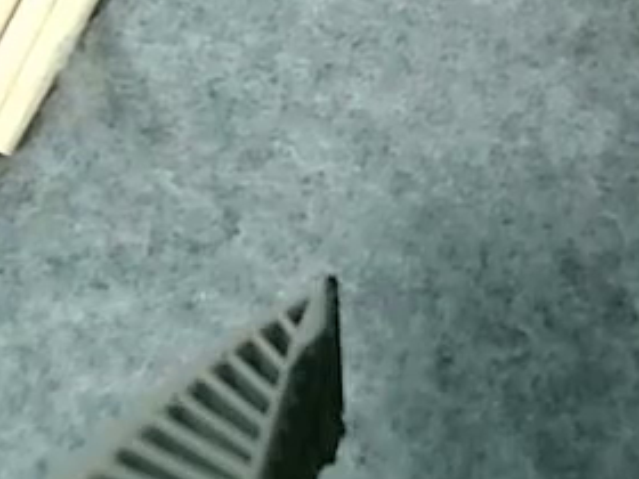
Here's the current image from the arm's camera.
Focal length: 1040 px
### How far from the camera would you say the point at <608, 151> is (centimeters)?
~15.0 centimeters.

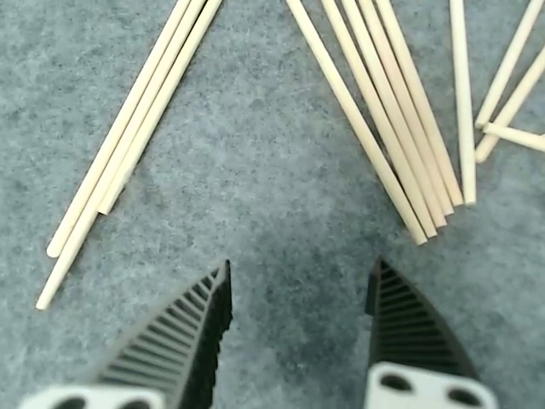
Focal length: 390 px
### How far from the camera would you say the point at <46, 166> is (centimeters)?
~16.6 centimeters.

